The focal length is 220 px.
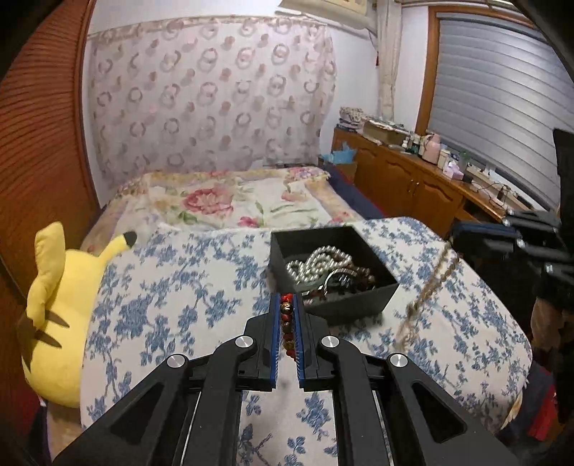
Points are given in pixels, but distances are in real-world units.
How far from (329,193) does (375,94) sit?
5.206ft

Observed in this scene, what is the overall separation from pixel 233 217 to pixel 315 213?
380 millimetres

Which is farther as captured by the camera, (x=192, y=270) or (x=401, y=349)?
(x=192, y=270)

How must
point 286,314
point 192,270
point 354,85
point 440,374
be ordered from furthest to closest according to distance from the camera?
1. point 354,85
2. point 192,270
3. point 440,374
4. point 286,314

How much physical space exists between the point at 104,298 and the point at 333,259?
1.126 feet

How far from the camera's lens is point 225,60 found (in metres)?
1.335

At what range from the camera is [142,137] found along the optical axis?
146.8cm

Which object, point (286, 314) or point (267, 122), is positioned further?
point (267, 122)

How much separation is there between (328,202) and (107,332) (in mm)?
1089

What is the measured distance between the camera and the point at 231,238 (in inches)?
14.41

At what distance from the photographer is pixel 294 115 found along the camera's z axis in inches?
73.34

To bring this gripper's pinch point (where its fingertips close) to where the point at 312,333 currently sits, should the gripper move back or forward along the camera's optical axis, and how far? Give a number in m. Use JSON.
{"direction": "back", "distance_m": 0.044}

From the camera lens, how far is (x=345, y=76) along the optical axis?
5.706 ft

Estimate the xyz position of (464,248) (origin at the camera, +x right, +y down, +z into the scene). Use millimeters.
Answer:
(114, 3, 108)

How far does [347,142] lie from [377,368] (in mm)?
2239

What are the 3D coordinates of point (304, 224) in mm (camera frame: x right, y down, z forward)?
(75, -82, 935)

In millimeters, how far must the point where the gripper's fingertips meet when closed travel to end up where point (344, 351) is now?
62

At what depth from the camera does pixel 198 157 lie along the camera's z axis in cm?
179.8

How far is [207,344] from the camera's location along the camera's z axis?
21.4cm

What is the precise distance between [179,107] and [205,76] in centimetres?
35.1

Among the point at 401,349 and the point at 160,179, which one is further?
the point at 160,179

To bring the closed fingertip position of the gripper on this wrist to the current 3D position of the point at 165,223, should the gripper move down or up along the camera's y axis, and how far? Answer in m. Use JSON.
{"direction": "up", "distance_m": 0.123}

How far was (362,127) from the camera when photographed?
69.98 inches

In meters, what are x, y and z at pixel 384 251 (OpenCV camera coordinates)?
(0.180, 0.015, 0.380)

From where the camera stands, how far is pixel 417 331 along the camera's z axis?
24.5 centimetres

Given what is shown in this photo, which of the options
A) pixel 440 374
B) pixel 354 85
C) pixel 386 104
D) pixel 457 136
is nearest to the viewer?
pixel 440 374

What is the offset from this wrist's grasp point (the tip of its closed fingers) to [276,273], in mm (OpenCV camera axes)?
(-13, 4, 156)
